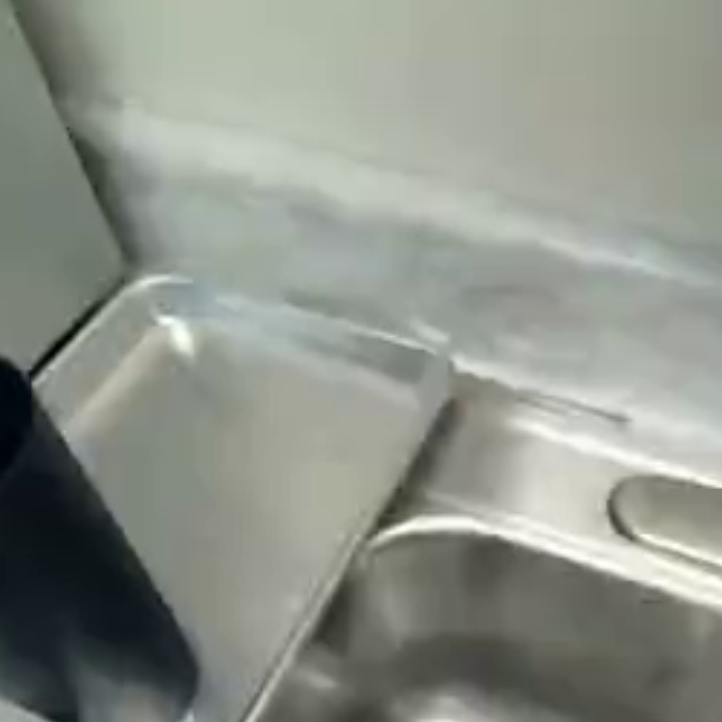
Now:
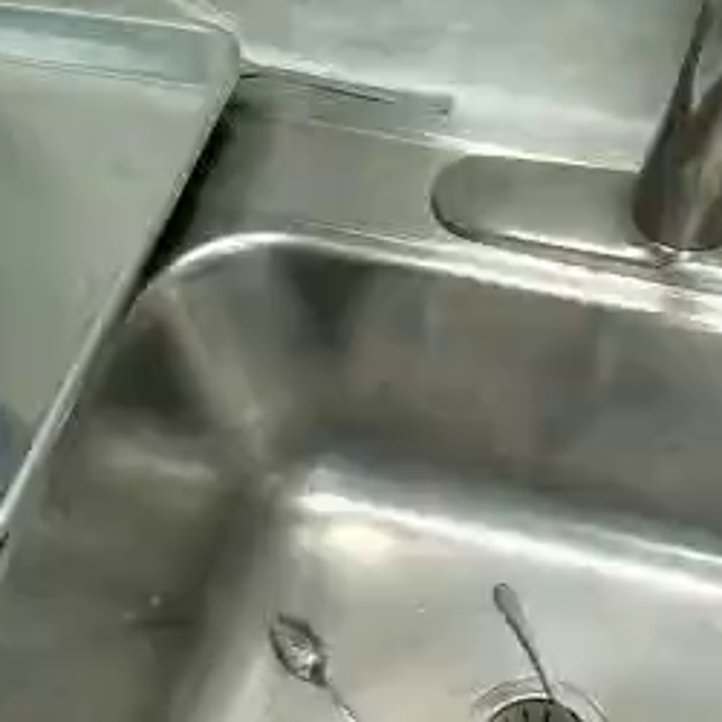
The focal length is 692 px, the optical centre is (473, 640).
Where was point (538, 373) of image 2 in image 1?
[684, 659]
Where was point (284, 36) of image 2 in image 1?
[490, 352]
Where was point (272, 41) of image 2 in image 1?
[480, 356]
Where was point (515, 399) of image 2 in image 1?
[655, 674]
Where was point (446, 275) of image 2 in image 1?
[621, 577]
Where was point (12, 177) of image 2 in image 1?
[238, 442]
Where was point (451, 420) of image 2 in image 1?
[586, 677]
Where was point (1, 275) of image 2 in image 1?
[218, 532]
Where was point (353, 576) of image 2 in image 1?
out of view
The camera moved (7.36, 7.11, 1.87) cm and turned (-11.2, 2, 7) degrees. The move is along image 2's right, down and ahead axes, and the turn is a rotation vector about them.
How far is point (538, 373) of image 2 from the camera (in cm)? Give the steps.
Same point in image 1: (684, 659)
Lens distortion: small
With the camera's turn undone = (684, 659) rotated by (11.2, -2, -7) degrees = (654, 499)
Disparity in y = 499 − 373 = 126 px
Pixels from centre = 499 − 640 = -141 px
Depth = (focal length × move down − pixels from centre × move ahead) ÷ disparity = (692 × 7.11 − (-141) × 1.87) ÷ 126 = (4920.12 − (-263.67)) ÷ 126 = 5183.79 ÷ 126 = 41.1 cm
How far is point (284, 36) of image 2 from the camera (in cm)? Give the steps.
Same point in image 1: (490, 352)
Lens distortion: too large to triangulate
Depth by eye ≈ 38.6 cm
